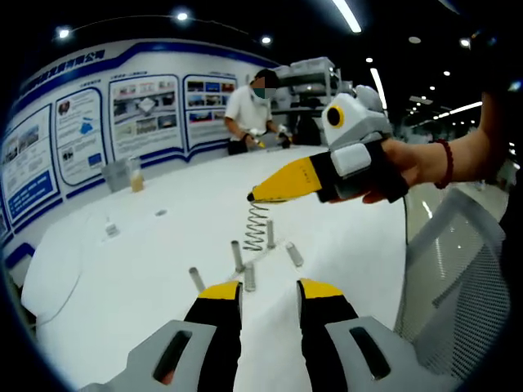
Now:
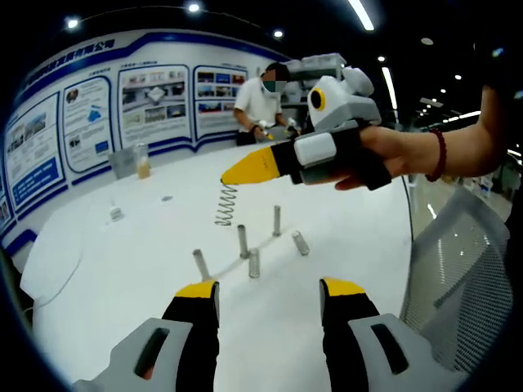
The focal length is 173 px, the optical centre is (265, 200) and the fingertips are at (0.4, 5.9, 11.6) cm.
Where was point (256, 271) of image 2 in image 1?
[252, 285]
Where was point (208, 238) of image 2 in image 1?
[205, 252]
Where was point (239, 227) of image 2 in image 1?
[233, 243]
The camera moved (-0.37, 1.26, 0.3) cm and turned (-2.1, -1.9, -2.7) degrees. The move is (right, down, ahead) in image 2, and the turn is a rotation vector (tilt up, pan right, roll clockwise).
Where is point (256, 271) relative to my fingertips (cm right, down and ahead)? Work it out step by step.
Match in image 1: (252, 285)
Lens distortion: small
Without the rotation = (252, 285) rotated by (2.1, 1.9, 2.7) degrees = (254, 277)
Parallax in y = 277 - 271 = 6 px, too small to triangulate
Depth ≈ 23.4 cm
Right of the camera ≈ -1.3 cm
Down from the camera ≈ 10.2 cm
From the fingertips = (right, down, depth) - fingertips = (-1.3, 10.2, 23.4) - (0.4, 5.9, 11.6) = (-1.7, 4.3, 11.8) cm
Between the fingers? no
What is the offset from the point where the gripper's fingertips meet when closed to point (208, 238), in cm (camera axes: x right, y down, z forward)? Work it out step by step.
Match in image 1: (205, 252)
Lens distortion: small
Without the rotation = (205, 252) rotated by (2.1, 1.9, 2.7) degrees = (210, 242)
Parallax in y = 242 - 238 = 4 px, too small to triangulate
Depth ≈ 30.9 cm
Right of the camera ≈ -10.7 cm
Down from the camera ≈ 7.1 cm
From the fingertips = (right, down, depth) - fingertips = (-10.7, 7.1, 30.9) - (0.4, 5.9, 11.6) = (-11.1, 1.2, 19.3) cm
Between the fingers? no
